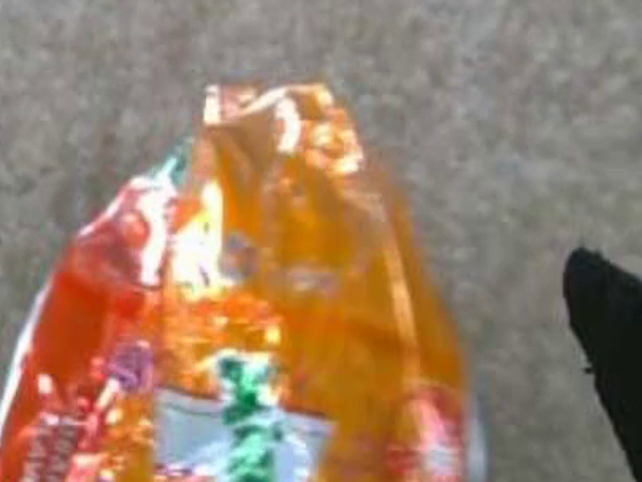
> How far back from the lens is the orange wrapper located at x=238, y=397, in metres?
Approximately 0.146 m
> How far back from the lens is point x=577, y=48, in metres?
Approximately 0.222 m
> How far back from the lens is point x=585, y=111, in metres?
Approximately 0.214 m
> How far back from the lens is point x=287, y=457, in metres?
Approximately 0.144 m
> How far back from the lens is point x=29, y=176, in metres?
Approximately 0.195 m
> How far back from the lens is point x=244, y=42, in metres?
Approximately 0.214 m
